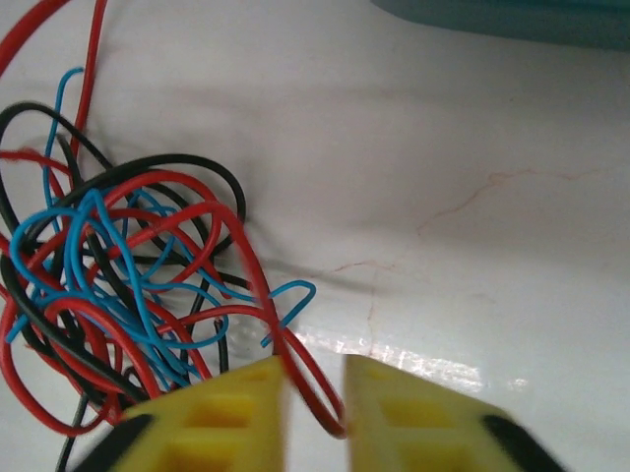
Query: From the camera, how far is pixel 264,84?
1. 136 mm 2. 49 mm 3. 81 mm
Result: 1.
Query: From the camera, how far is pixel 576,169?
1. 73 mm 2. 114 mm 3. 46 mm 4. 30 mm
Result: 2.
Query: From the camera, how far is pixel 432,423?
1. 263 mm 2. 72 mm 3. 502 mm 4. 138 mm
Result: 2.
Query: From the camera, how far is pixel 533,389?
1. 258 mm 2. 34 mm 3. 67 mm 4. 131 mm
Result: 4.
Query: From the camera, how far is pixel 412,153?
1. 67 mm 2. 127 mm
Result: 2.
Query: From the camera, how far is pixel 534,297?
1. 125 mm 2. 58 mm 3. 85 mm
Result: 1.
